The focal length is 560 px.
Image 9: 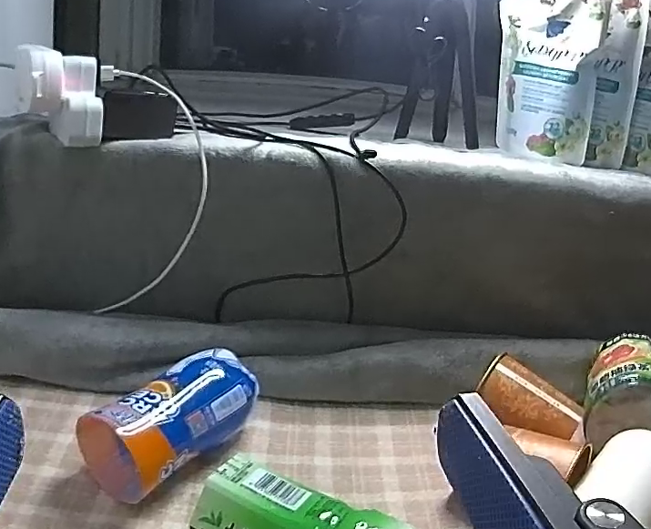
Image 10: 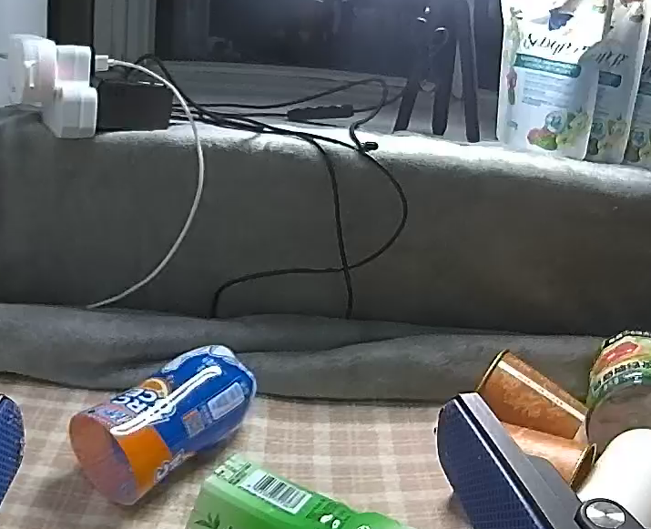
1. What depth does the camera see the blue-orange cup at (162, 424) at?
12.4 in, roughly.
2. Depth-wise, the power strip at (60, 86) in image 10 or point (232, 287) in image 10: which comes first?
The power strip at (60, 86) in image 10 sits closer.
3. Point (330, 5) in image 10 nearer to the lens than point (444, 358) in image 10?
no
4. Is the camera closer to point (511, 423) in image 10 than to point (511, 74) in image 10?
yes
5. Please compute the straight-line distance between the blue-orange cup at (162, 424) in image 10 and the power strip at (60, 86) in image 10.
Around 10.5 in.
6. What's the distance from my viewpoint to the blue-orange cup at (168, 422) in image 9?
It's about 12.8 in away.
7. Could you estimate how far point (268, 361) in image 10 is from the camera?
Approximately 17.3 in.
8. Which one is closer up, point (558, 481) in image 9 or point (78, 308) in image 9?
That would be point (558, 481) in image 9.
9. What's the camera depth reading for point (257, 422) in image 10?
I'd say 16.2 in.
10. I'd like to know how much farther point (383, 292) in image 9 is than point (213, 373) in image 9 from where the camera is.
4.2 in more distance.
